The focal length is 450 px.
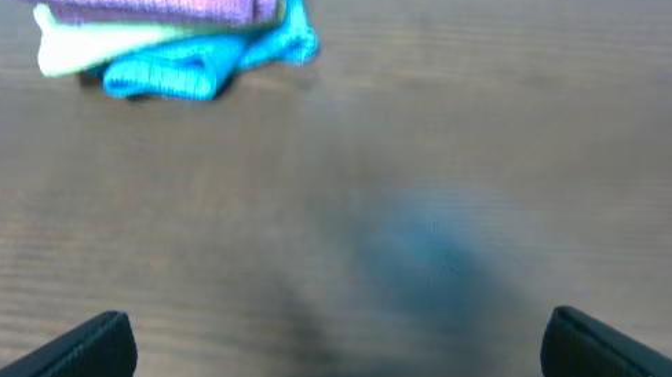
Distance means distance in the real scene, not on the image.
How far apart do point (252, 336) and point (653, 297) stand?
0.633 ft

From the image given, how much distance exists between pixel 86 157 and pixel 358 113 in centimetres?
17.4

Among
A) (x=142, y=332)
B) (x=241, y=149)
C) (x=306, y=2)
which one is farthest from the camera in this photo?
(x=306, y=2)

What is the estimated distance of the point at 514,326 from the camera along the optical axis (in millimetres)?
212

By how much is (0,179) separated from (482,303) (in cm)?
28.6

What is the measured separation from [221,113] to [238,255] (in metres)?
0.106

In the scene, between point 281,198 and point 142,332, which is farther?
point 281,198

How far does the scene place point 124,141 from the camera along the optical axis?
283 mm

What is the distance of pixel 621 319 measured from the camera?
0.212m

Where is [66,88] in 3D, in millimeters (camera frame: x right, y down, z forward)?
(-192, -71, 312)

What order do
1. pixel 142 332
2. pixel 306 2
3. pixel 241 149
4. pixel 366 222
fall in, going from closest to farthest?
pixel 142 332 → pixel 366 222 → pixel 241 149 → pixel 306 2

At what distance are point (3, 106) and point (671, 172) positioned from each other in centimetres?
43.1

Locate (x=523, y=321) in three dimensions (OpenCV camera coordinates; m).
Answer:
(0.088, 0.062, 0.213)

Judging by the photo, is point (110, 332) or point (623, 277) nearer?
point (110, 332)

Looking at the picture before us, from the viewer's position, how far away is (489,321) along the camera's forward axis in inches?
8.39

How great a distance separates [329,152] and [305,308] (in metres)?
0.098

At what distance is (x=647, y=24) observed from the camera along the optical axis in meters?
0.337

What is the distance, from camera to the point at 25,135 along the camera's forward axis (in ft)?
0.943

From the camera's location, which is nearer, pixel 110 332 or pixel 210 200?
pixel 110 332

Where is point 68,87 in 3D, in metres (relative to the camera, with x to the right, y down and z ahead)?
(-0.192, -0.073, 0.313)

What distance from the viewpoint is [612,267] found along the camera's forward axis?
0.745 feet

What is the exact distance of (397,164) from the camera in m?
0.267

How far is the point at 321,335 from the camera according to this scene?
0.212m
